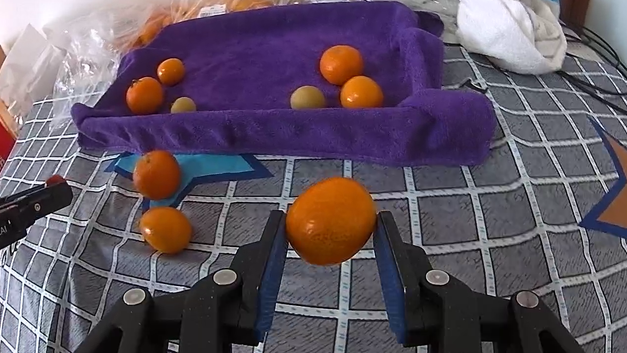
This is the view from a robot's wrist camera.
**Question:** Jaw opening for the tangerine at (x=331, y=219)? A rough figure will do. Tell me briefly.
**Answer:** About 0.03 m, judging by the image.

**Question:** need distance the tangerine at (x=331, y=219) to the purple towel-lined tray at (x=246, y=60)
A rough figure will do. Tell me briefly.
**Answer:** Estimated: 0.28 m.

